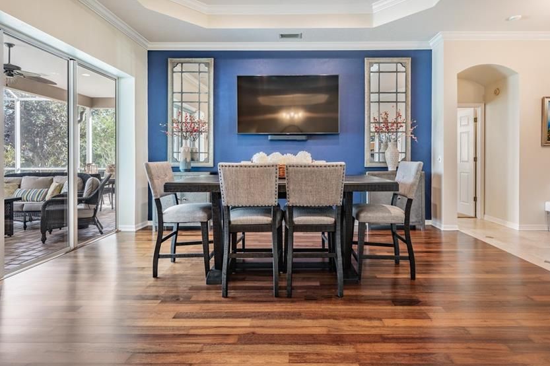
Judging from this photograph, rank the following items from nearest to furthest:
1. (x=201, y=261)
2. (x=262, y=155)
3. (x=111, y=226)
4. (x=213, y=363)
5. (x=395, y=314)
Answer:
(x=213, y=363) < (x=395, y=314) < (x=262, y=155) < (x=201, y=261) < (x=111, y=226)

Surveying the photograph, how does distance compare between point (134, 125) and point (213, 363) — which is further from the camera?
point (134, 125)

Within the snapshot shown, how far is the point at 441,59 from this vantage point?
4421 mm

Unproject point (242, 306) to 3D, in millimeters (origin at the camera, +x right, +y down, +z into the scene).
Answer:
(-213, 838, 2235)

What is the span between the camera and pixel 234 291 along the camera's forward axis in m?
2.50

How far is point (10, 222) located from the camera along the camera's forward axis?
3.01 meters

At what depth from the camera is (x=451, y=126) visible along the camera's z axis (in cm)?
444

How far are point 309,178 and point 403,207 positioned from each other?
2.78 m

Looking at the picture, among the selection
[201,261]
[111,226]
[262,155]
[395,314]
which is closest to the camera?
[395,314]

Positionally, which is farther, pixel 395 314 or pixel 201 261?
pixel 201 261

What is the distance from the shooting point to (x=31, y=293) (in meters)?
2.52

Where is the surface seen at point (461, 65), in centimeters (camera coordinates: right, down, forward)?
(270, -170, 438)

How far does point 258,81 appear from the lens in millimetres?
4881

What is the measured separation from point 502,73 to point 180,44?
195 inches

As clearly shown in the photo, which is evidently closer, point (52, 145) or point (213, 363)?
point (213, 363)

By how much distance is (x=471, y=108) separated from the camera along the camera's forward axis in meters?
5.53

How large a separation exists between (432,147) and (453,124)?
47 cm

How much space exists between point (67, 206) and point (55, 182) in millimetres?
355

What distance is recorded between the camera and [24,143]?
3.12 meters

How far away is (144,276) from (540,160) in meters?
5.27

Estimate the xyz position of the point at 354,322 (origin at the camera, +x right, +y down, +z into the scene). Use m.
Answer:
(0.49, 0.85, 1.94)

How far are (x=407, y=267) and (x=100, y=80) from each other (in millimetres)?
4341

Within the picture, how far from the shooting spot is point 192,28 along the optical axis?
14.2ft
